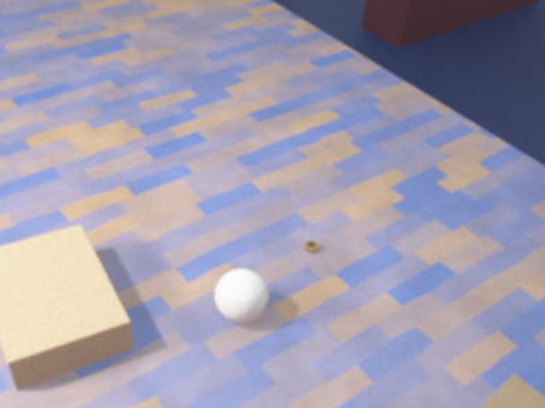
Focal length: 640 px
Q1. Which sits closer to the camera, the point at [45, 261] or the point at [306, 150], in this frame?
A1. The point at [45, 261].

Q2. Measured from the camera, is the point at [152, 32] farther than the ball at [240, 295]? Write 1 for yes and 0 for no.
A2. 1

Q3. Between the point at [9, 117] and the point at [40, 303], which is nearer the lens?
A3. The point at [40, 303].

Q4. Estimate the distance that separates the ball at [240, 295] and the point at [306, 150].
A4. Approx. 296 millimetres.

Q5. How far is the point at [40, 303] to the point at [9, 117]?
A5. Approx. 357 millimetres.

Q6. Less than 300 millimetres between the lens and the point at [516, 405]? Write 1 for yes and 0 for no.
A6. 0

